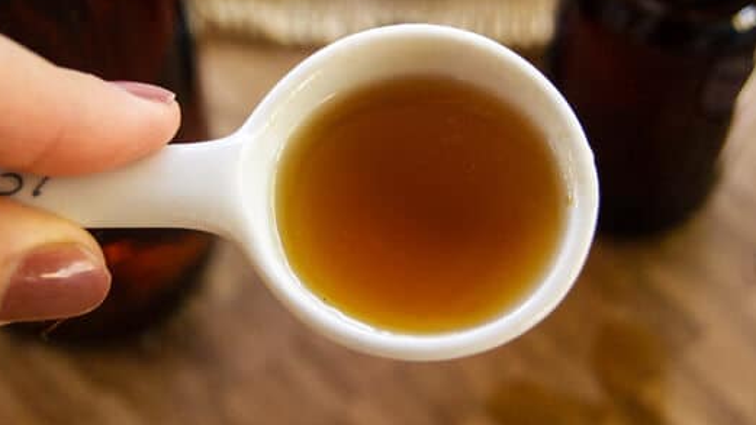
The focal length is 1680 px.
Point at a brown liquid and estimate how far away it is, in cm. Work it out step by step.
Position in the image: (418, 205)
Edge pixels: (276, 199), (563, 211)
Apparent size = √((563 − 276)² + (211 − 199)²) = 287 px
Physical size ≈ 3.6 cm
Distance from the camera = focal length × physical size / apparent size = 1680 × 3.6 / 287 = 21.1 cm
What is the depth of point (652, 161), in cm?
24.5
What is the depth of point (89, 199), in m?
0.18
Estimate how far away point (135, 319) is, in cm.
24.7
